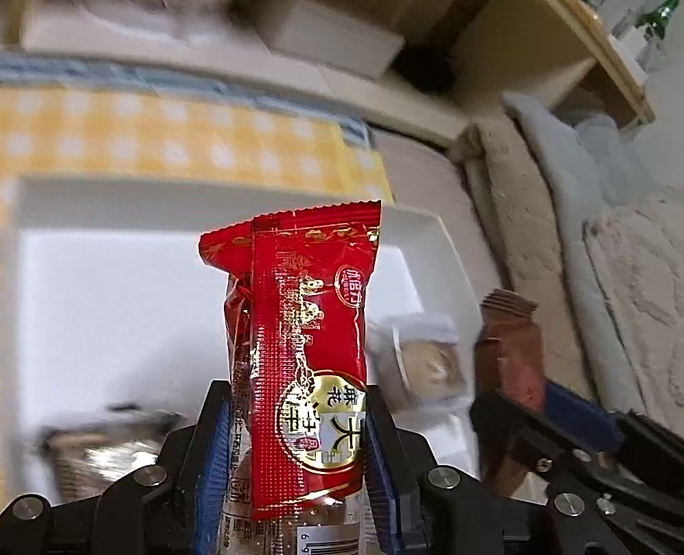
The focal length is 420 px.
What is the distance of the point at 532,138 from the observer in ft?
1.65

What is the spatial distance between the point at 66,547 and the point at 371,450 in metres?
0.07

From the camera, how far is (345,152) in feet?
1.28

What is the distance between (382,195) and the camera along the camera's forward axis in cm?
39.8

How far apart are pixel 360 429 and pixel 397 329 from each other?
208 millimetres

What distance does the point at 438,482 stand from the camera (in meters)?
0.08

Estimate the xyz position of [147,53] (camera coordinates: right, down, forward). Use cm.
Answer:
(-16.9, -20.5, 33.2)

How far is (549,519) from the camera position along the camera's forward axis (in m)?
0.07

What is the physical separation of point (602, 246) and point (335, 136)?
324 millimetres

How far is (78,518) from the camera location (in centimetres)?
6.2

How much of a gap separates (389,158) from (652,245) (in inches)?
14.06

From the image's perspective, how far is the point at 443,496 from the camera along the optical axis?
0.239 ft

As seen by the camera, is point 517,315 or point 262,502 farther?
point 517,315

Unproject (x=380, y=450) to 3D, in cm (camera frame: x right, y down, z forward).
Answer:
(0.9, 3.7, 8.8)

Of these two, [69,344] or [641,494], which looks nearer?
[641,494]

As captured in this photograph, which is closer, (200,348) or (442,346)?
(200,348)

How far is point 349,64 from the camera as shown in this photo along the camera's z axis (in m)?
0.50
